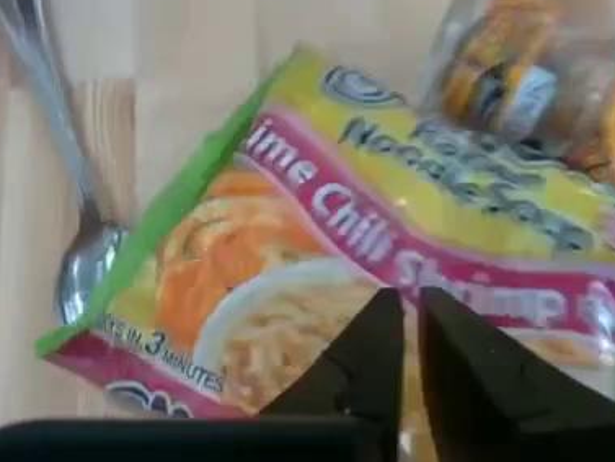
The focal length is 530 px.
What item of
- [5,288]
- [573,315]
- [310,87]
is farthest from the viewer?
[5,288]

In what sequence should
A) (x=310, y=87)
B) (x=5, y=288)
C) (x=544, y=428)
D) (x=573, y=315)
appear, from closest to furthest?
(x=544, y=428)
(x=573, y=315)
(x=310, y=87)
(x=5, y=288)

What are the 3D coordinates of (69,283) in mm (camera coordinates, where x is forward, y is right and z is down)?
(169, -71, 16)

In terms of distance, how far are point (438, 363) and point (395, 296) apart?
0.060 feet

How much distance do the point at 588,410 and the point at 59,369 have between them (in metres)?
0.16

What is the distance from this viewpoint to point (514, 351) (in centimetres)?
7.3

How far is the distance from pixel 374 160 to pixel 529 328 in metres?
0.05

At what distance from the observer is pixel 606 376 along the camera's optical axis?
4.31 inches

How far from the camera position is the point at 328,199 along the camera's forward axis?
124mm

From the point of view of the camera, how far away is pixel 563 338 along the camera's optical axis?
11.1cm

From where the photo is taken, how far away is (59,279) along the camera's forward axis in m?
0.17

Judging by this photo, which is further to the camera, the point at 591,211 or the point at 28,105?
the point at 28,105

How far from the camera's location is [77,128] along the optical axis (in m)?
0.19

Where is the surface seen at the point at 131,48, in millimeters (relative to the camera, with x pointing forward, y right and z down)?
(193, -62, -65)

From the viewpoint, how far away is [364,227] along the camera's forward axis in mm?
121

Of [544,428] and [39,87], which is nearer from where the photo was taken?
[544,428]

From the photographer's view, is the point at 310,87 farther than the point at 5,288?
No

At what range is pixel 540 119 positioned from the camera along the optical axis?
5.71 inches

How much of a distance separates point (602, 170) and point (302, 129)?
0.10 metres

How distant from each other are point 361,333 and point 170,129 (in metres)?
0.13

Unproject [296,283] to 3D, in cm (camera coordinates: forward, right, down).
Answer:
(12.2, -0.2, 1.2)

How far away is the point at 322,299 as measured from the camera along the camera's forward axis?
0.12 meters
